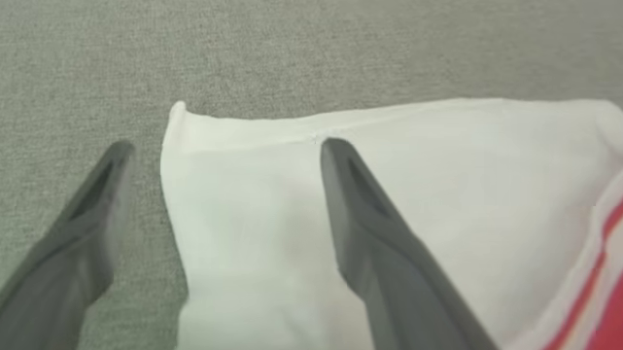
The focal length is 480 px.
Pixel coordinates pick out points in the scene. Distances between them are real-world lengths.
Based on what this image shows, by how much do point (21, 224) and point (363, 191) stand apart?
108 mm

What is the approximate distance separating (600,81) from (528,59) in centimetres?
3.0

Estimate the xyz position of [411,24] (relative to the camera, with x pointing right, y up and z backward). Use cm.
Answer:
(4.6, 7.1, -22.7)

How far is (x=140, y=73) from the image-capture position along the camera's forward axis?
0.18m

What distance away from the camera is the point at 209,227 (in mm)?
147

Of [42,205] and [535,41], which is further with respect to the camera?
[535,41]

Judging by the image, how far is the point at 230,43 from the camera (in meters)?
0.20

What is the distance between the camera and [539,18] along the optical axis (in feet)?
0.80

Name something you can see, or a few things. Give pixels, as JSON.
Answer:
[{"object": "white sleeve", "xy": [469, 205]}]

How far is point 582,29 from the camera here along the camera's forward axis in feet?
0.80

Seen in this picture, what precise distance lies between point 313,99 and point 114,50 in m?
0.09

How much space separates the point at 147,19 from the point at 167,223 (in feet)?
0.37

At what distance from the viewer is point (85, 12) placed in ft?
0.68

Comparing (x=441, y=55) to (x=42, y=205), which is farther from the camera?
(x=441, y=55)

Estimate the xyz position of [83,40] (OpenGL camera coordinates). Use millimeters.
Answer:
(-100, 60, -191)

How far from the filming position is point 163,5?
215 millimetres

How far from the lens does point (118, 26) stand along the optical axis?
0.20m
